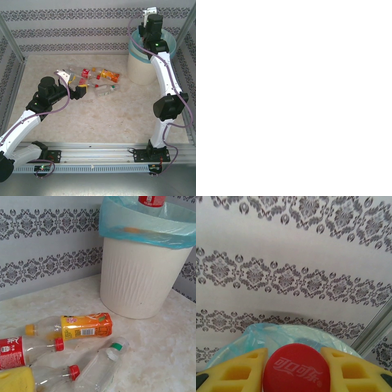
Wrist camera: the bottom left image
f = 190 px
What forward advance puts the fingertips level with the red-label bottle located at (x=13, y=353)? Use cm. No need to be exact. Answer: 21
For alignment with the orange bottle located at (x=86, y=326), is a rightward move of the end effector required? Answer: Nope.
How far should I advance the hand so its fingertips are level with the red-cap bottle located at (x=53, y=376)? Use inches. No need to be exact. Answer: 7
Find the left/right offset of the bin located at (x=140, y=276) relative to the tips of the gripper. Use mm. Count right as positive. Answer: +54
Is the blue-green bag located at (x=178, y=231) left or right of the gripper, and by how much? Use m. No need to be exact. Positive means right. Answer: +0.13
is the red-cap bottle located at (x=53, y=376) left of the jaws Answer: Yep.
